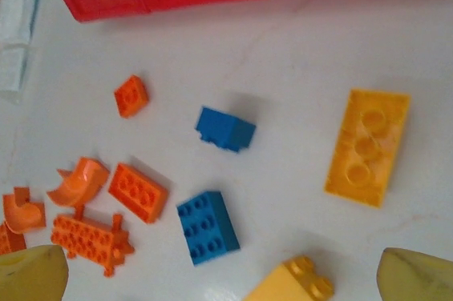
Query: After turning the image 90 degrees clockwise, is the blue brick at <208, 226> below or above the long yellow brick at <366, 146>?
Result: above
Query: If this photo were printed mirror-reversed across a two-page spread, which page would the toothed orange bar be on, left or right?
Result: right
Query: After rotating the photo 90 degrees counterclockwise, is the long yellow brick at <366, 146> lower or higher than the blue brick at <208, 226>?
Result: higher
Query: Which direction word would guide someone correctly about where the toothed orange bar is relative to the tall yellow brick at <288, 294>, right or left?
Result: left
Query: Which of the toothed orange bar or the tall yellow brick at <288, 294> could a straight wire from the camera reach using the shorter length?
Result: the tall yellow brick
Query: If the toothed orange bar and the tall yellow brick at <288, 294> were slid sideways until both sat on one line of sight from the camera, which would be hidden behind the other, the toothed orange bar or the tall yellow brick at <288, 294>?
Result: the toothed orange bar
